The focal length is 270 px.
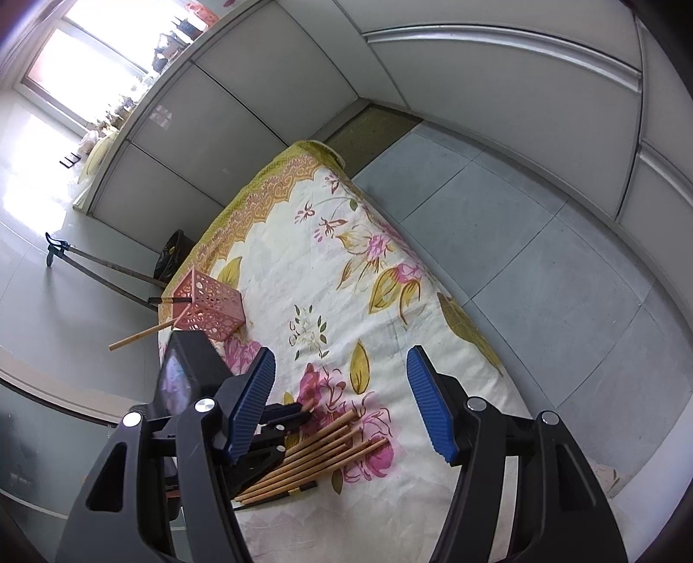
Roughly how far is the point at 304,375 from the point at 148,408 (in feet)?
0.583

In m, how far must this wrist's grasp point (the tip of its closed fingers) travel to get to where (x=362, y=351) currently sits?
0.140

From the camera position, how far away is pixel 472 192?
2.003ft

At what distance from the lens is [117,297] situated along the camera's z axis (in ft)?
2.436

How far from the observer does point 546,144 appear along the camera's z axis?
0.355 meters

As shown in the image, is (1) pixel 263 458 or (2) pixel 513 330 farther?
(2) pixel 513 330

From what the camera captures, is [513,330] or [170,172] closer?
[513,330]

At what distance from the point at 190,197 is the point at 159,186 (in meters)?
0.163

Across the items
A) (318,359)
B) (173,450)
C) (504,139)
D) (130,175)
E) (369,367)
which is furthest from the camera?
(130,175)

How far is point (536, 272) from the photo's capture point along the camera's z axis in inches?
17.82

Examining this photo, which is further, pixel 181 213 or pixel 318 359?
pixel 181 213

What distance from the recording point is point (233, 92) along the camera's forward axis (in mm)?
785

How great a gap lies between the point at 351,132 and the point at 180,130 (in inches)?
29.07

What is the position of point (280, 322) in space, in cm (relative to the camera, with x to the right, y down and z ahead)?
(-8.3, 4.9, 35.5)

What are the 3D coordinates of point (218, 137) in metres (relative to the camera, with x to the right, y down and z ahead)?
(-0.506, -0.614, 0.892)

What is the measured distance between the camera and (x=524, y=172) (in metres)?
0.537

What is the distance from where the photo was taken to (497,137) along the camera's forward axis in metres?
0.494

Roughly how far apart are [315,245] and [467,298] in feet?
1.158

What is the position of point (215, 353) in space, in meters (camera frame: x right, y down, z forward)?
(-0.092, 0.048, 0.174)

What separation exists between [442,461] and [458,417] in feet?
0.505

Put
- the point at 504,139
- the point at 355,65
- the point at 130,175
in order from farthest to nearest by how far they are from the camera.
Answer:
the point at 130,175, the point at 355,65, the point at 504,139

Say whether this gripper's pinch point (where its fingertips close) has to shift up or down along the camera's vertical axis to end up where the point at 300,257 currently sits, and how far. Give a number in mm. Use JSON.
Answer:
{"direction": "up", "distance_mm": 78}

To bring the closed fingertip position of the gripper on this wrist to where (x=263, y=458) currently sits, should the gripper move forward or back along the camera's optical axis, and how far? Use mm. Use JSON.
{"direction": "forward", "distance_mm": 47}

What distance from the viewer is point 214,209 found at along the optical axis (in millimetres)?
1108

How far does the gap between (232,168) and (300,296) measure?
95.2 centimetres

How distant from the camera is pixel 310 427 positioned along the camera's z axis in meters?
0.262

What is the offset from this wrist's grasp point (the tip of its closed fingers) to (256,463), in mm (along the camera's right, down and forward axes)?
(-68, 102, 39)
